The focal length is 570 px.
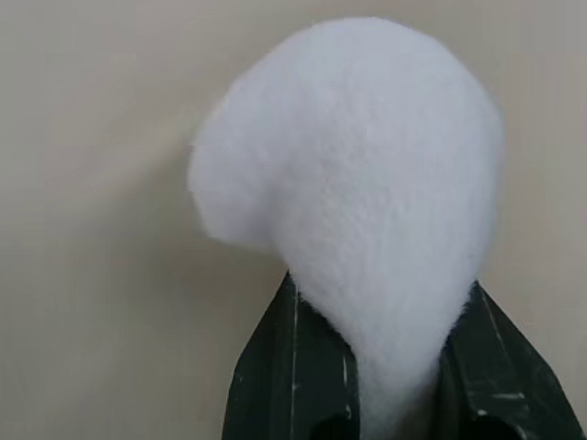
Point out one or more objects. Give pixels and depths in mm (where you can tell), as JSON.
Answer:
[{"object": "bare table", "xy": [33, 157]}, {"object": "white fluffy pom-pom", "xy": [357, 194], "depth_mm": 64}]

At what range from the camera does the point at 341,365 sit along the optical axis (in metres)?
0.060

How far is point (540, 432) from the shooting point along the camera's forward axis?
58 mm

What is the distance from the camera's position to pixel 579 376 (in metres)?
0.100

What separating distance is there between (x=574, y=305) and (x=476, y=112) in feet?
0.175

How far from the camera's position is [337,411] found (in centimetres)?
5.7

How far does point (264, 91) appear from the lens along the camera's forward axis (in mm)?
75

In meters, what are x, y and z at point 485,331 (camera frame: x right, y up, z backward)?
(0.022, -0.013, -0.064)

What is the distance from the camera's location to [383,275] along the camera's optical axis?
6.2 centimetres

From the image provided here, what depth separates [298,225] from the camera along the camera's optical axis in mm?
68

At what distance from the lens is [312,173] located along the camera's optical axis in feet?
0.221

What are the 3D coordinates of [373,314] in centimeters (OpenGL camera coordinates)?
(0.9, -1.0, -6.2)
